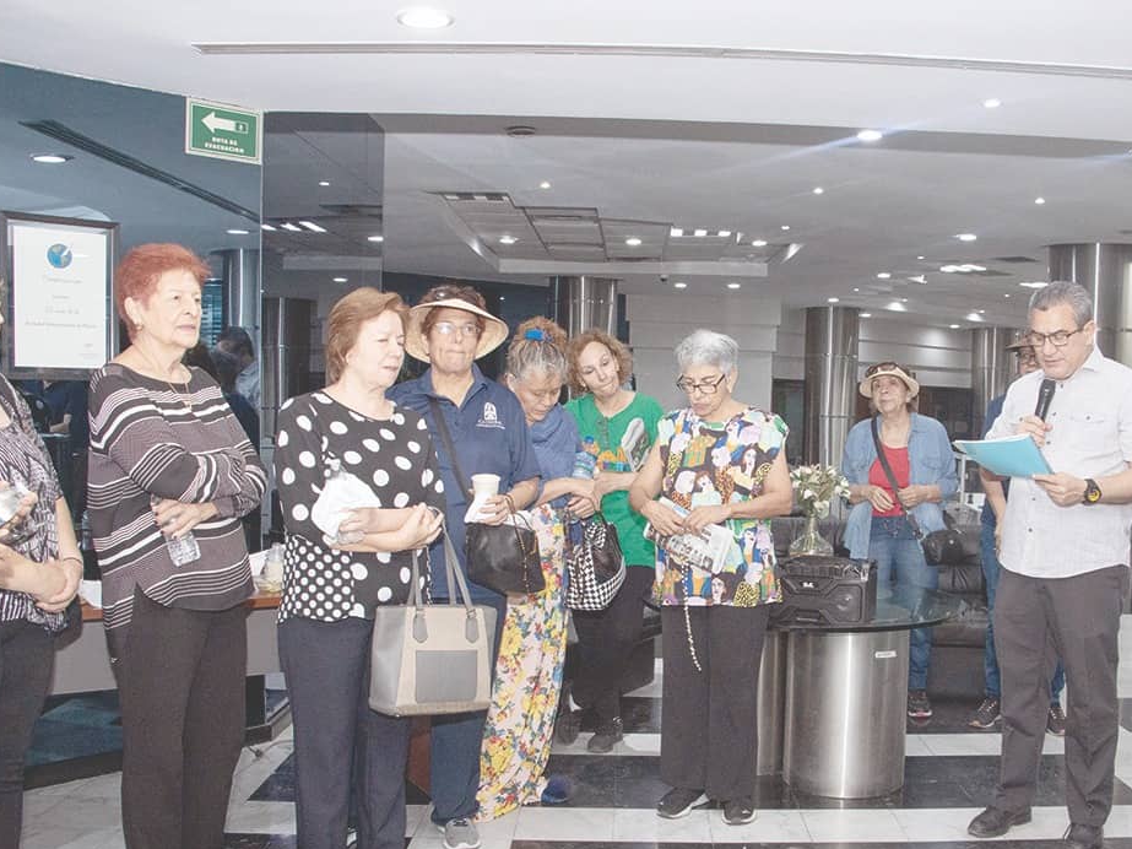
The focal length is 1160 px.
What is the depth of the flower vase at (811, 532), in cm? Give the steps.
Edges: (788, 549), (833, 549)
Real size ~ 18.5 cm
Size in pixels = 833 - 788 = 45 px
Distance from the camera = focal length * real size / size in pixels = 1160 * 18.5 / 45 = 476.9 cm
